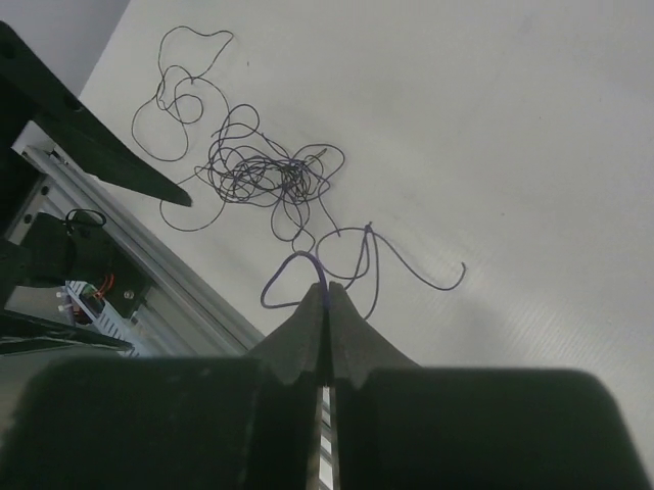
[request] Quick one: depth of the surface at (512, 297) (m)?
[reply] Around 0.391 m.
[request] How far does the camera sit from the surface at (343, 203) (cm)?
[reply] Around 46.7 cm.
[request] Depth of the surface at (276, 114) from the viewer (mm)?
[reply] Around 518 mm.
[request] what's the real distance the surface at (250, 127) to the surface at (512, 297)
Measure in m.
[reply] Around 0.380 m.
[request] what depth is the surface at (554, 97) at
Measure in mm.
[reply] Around 403 mm.
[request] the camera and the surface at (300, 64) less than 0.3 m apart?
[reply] Nope.
